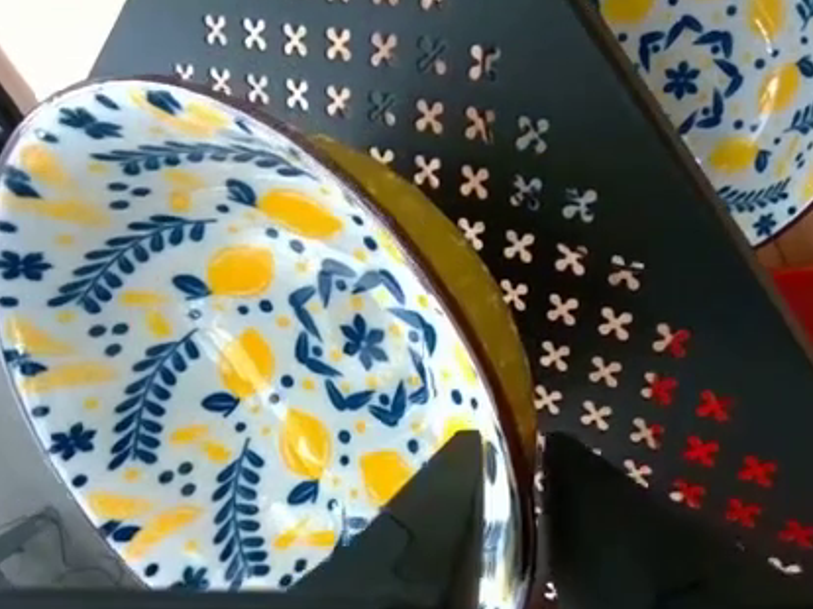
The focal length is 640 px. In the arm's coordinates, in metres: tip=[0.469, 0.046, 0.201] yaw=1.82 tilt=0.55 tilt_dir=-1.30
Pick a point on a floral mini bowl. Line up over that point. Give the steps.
Floral mini bowl: pixel (242, 370)
Spot straight below the gripper: (603, 388)
Error right in the picture ≈ -0.091 m
Error up in the picture ≈ -0.006 m (measured in the arm's xy plane; from this camera angle, the point appears above the landing spot)
Picture right, in the arm's axes = (cos(yaw), sin(yaw)) = (cos(1.82), sin(1.82)) = (-0.247, 0.969)
Picture up, in the arm's axes = (-sin(yaw), cos(yaw)) = (-0.969, -0.247)
Move = error right * picture right + error up * picture up = -0.091 * (-0.247, 0.969) + (-0.006) * (-0.969, -0.247) = (0.028, -0.087) m
Target = tip + move = (0.469, 0.046) + (0.028, -0.087) = (0.497, -0.041) m
Distance to move = sqrt(0.028^2 + (-0.087)^2) = 0.091 m
Lined up already (within 0.02 m)? 0.091 >= 0.02, so no
